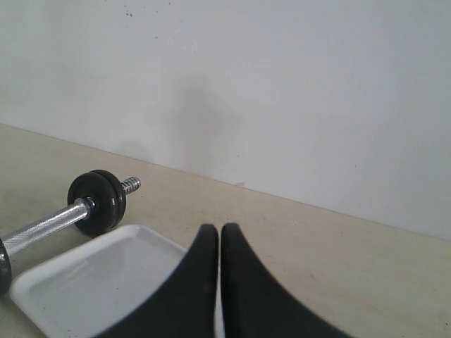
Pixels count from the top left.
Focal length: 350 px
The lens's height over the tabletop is 12 in.
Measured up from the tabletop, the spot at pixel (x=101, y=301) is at 0 in.
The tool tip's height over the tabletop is 9 in.
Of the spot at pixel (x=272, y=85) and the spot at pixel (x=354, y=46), the spot at pixel (x=272, y=85) is lower.
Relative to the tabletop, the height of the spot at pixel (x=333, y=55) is 11 in.
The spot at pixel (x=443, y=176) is 5 in above the tabletop.
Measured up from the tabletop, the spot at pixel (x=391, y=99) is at 9 in.
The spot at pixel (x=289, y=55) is 11 in above the tabletop.
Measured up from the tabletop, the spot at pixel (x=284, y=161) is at 3 in.
